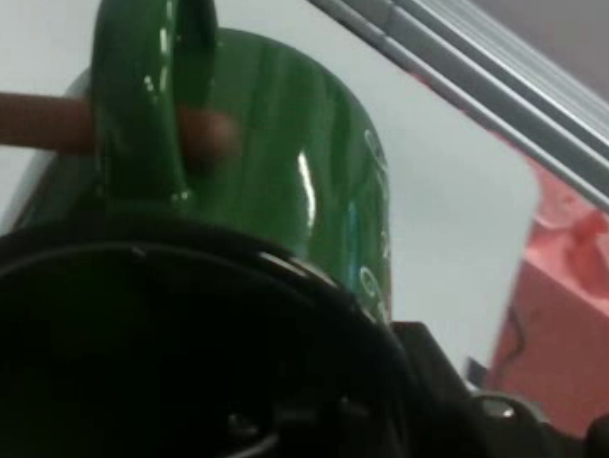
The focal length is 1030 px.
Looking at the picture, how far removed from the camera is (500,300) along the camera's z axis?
667 millimetres

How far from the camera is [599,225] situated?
1.158m

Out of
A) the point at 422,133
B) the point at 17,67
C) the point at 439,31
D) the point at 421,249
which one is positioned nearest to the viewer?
the point at 17,67

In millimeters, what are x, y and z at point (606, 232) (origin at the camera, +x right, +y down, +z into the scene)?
(324, 3, 1153)

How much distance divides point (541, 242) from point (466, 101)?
0.833 feet

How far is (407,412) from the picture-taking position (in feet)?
0.500

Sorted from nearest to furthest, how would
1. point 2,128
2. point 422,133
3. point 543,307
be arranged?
1. point 2,128
2. point 422,133
3. point 543,307

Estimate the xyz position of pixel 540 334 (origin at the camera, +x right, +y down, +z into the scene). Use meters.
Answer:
(0.261, 0.117, 1.188)

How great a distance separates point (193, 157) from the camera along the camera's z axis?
0.152 m

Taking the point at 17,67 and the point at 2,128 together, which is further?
the point at 17,67

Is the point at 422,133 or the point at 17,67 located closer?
the point at 17,67

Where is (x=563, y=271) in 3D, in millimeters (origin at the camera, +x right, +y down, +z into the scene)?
(276, 45, 1139)

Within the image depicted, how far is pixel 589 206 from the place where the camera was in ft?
3.840

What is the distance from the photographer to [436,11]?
0.916 m

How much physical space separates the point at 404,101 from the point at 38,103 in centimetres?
57.9

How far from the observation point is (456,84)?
3.086 ft

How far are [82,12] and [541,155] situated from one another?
1.634ft

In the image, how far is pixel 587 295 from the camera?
3.735ft

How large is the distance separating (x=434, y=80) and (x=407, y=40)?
4.6 centimetres

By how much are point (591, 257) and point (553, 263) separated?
4.2cm

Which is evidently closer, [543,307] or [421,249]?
[421,249]

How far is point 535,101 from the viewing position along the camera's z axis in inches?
36.95

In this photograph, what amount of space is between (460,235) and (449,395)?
1.772ft
